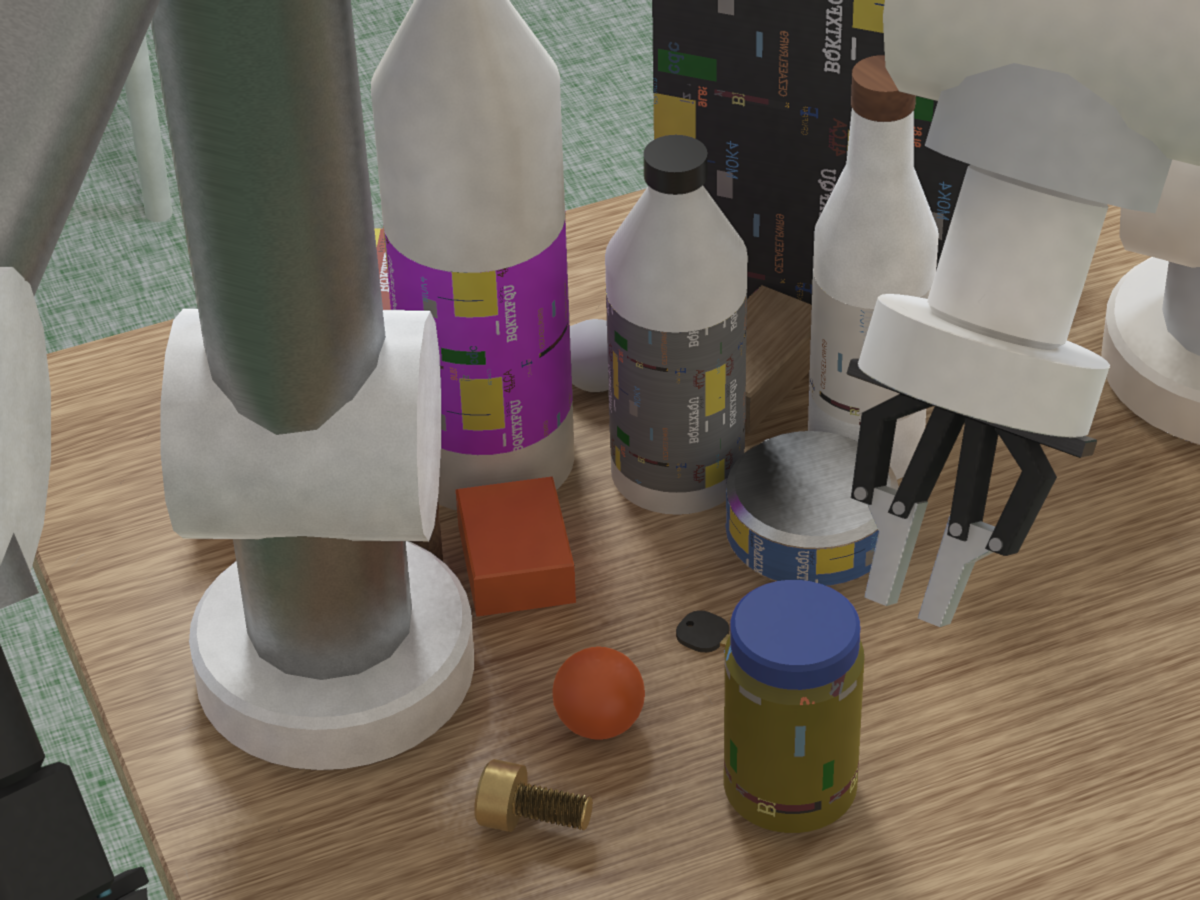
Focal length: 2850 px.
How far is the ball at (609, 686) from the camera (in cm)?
130.1
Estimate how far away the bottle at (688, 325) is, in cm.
137.4
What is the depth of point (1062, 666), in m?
1.35
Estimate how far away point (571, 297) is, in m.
1.57
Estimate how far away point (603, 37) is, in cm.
317.2
